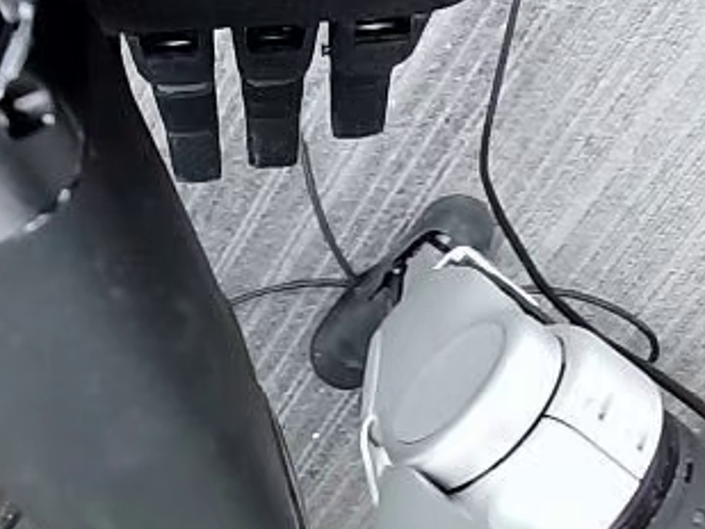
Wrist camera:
The spot at pixel (12,178) — depth? Roughly is fine.
6 cm.

What's the depth to the spot at pixel (144,413)? Roughly is fine.
7 cm.

Is the spot at pixel (505,199) further away from the camera than the spot at pixel (37,509)? Reply YES or NO.
YES.

Out of the spot at pixel (58,338) and the spot at pixel (462,459), which is closer in?
The spot at pixel (58,338).

how far away is the spot at pixel (268,76) from the camera in this shot
Roughly is fine.
14 cm.

